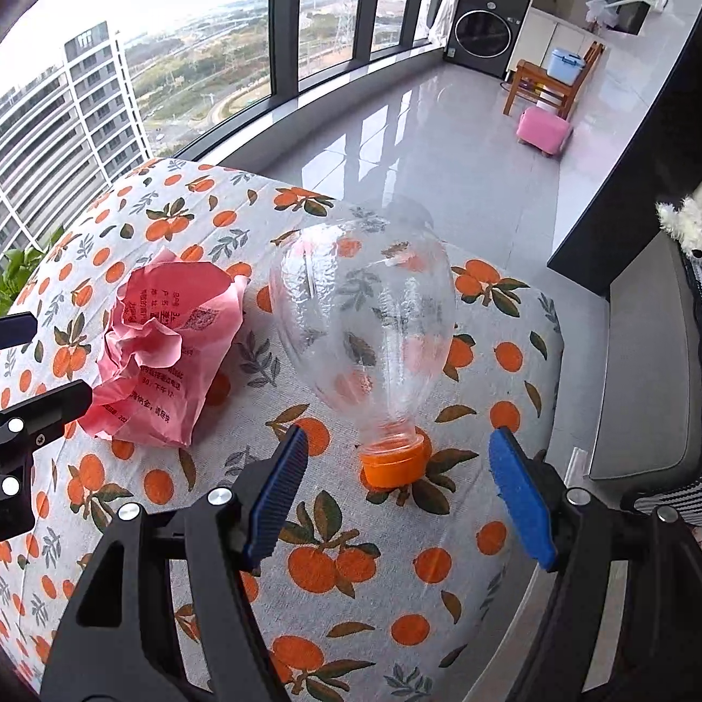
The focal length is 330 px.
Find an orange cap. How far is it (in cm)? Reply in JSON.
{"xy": [394, 466], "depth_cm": 14.4}
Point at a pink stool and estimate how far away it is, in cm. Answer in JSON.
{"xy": [541, 127], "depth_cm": 147.7}
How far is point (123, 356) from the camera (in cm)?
12.6
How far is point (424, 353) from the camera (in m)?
0.139
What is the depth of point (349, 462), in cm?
16.8
